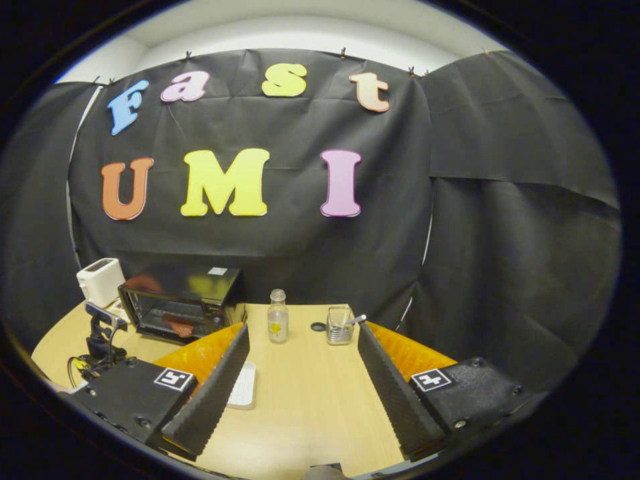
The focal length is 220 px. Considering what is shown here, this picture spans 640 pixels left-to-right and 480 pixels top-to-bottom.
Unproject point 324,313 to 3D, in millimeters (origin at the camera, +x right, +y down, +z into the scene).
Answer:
(20, 308, 755)

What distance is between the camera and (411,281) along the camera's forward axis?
3.180ft

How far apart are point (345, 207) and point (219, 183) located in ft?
1.69

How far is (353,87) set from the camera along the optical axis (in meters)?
0.74

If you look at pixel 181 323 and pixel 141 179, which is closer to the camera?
pixel 181 323

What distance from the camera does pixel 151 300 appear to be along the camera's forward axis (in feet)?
1.67

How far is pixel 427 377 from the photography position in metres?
0.06

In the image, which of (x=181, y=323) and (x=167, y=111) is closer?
(x=181, y=323)

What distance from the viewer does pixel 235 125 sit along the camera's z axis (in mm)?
708

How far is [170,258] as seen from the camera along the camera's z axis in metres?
0.75

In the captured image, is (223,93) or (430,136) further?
(430,136)

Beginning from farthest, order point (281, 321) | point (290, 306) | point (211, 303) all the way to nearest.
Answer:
point (290, 306) → point (281, 321) → point (211, 303)

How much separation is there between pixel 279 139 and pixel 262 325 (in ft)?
2.60

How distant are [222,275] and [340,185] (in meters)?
0.57

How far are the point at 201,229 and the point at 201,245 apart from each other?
0.08 metres

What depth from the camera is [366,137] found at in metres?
0.79

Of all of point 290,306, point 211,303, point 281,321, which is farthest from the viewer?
point 290,306

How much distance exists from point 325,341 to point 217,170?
805mm

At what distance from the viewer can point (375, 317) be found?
983mm

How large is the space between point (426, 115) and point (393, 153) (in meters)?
0.35

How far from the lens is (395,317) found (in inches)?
39.51

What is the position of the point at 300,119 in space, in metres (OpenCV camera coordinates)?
(-0.069, -0.563, 0.750)

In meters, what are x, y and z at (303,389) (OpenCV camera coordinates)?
(-0.030, 0.393, 0.381)
